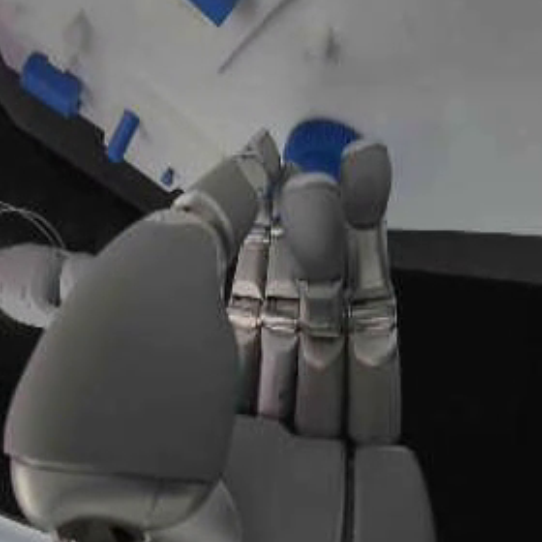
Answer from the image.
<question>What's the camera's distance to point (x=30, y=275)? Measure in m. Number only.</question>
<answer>0.291</answer>
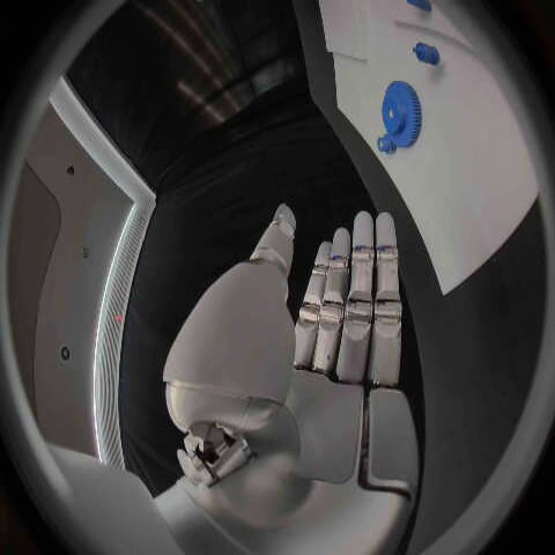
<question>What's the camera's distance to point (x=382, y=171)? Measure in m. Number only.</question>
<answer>0.194</answer>
